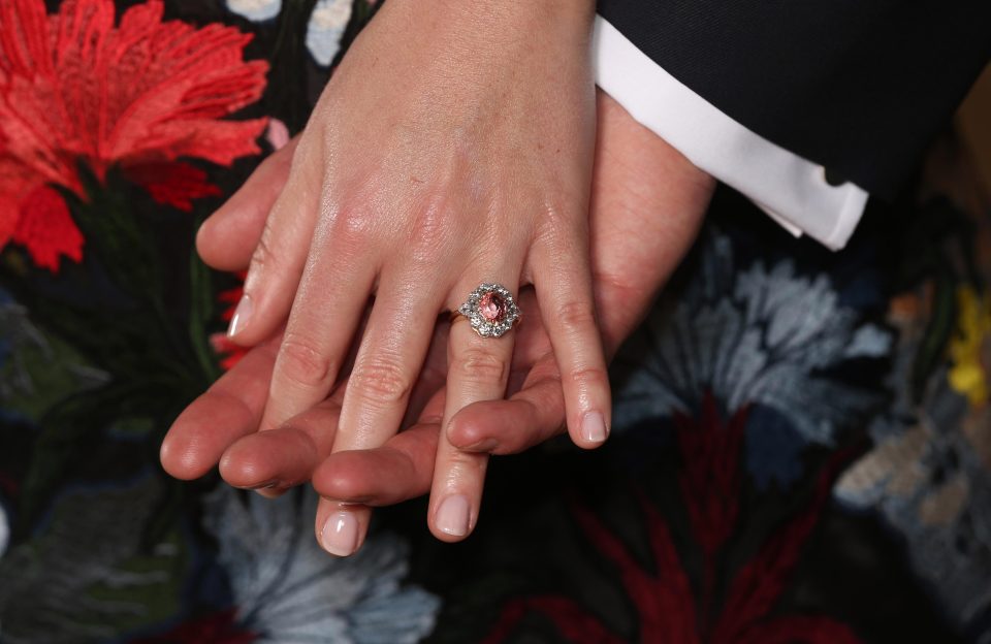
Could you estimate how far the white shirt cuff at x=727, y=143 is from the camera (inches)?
15.9
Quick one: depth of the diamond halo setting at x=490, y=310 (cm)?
37.6
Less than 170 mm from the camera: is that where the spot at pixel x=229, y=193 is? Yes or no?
no
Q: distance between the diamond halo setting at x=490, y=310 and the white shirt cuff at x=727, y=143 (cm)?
8.7
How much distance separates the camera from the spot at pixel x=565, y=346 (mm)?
378
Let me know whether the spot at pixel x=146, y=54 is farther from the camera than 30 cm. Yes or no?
yes
